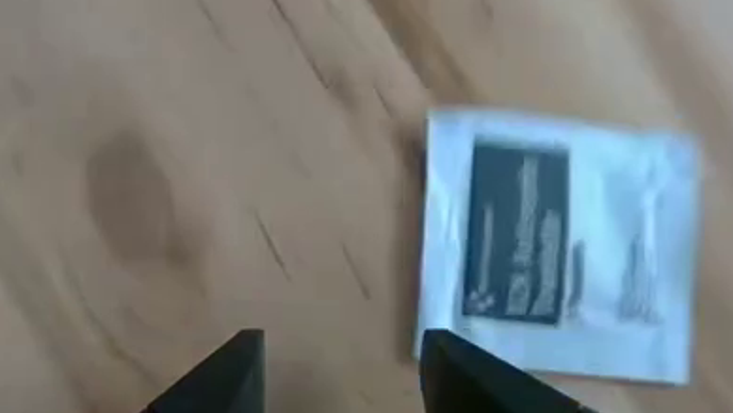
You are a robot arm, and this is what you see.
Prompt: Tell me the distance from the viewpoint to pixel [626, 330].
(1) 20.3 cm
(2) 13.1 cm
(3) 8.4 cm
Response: 2

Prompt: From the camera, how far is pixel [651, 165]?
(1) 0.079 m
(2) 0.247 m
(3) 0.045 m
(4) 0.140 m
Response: 4

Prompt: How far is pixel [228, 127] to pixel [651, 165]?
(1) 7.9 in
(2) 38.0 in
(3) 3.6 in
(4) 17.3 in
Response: 3

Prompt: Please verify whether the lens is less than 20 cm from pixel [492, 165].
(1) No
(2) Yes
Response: 2

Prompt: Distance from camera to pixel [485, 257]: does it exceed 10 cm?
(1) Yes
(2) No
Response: 1

